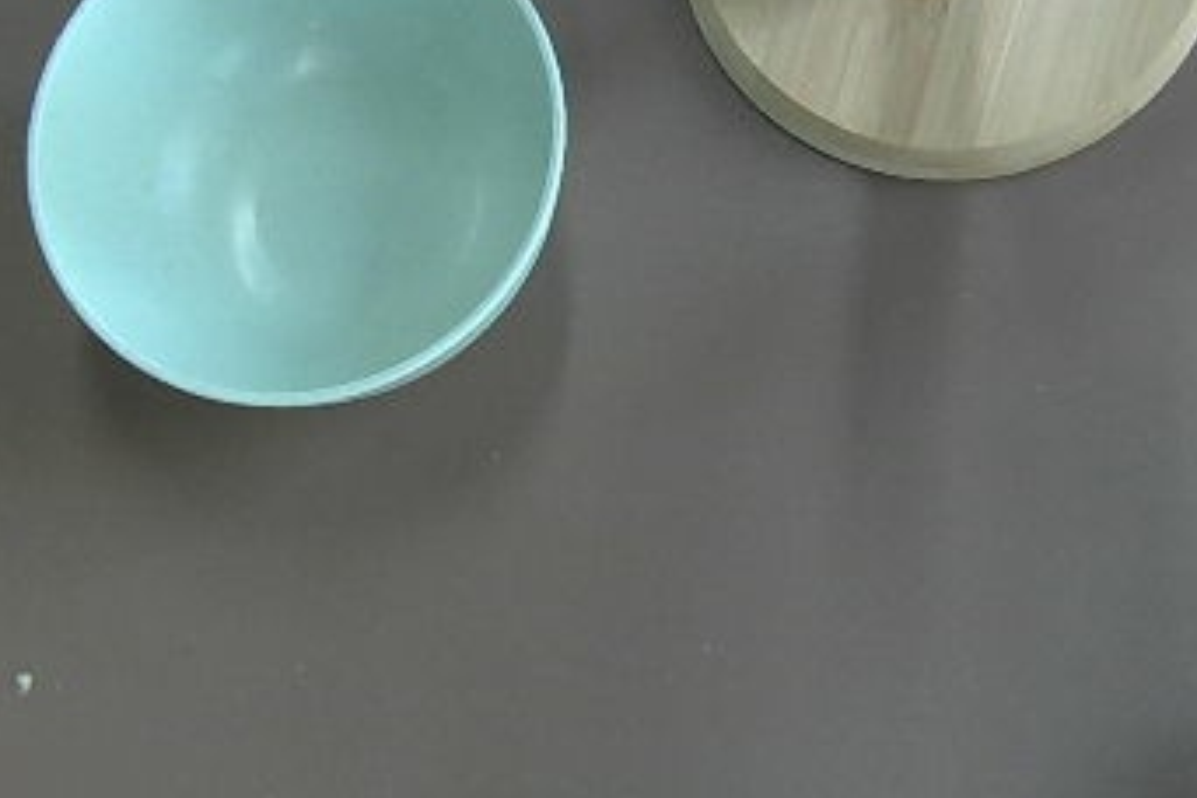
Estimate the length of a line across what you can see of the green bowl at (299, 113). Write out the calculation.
Real span ≈ 13.2 cm
Edges: (29, 145), (561, 145)
Span in pixels = 561 − 29 = 532 px
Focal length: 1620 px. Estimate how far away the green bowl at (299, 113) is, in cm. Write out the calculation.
Depth = focal length × real span / span in pixels = 1620 × 13.2 / 532 = 40.2 cm
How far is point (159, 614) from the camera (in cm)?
43.5
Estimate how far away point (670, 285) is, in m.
0.442
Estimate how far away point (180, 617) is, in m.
0.434
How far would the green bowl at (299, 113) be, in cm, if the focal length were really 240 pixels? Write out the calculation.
Depth = focal length × real span / span in pixels = 240 × 13.2 / 532 = 6.0 cm
